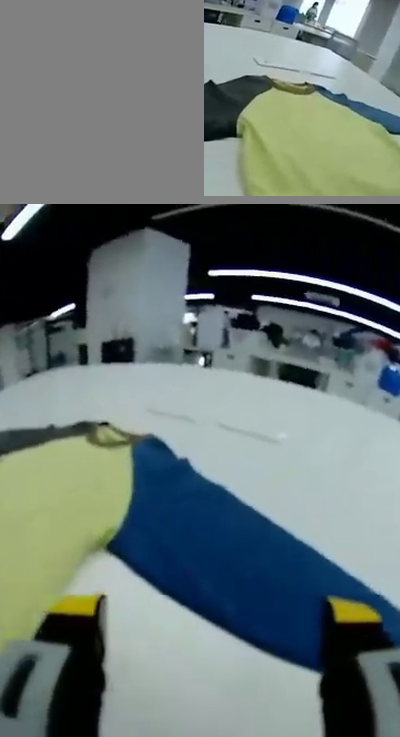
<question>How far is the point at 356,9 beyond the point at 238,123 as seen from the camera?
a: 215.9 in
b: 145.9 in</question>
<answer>a</answer>
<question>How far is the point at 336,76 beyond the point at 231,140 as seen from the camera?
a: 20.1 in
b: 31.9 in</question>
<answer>a</answer>
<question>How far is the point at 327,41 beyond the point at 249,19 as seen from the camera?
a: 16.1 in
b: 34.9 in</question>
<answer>b</answer>
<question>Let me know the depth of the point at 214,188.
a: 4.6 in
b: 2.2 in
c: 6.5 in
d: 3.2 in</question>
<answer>c</answer>
